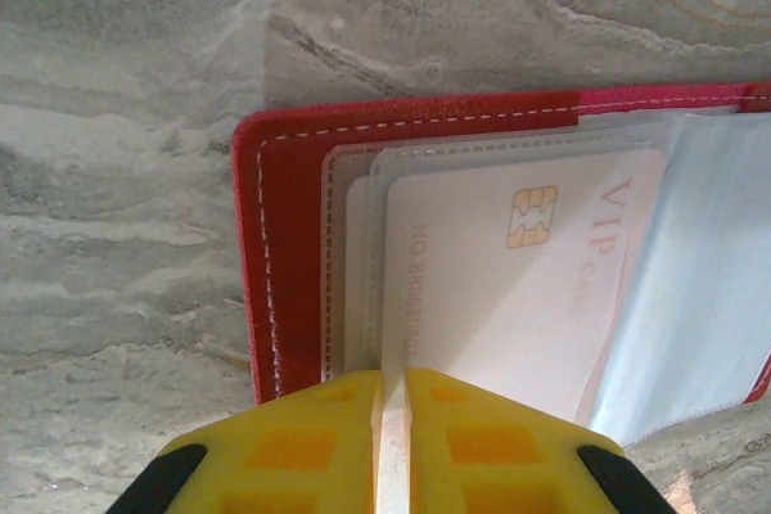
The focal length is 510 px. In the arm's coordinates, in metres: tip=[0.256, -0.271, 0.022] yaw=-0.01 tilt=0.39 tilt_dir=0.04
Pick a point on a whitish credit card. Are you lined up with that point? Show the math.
Whitish credit card: pixel (506, 284)
Spot straight below the gripper: (372, 362)
Offset right in the image ≈ 0.022 m
Offset up in the image ≈ 0.019 m
Image right, in the arm's axes = (cos(yaw), sin(yaw)) = (cos(-0.01), sin(-0.01)) = (1.000, -0.010)
Image up, in the arm's axes = (-sin(yaw), cos(yaw)) = (0.010, 1.000)
Move = offset right × image right + offset up × image up = 0.022 × (1.000, -0.010) + 0.019 × (0.010, 1.000) = (0.022, 0.019) m
New position = tip + move = (0.256, -0.271) + (0.022, 0.019) = (0.278, -0.252) m
Distance to move = √(0.022² + 0.019²) = 0.029 m
Lined up (within 0.02 m)? 0.029 ≥ 0.02, so no
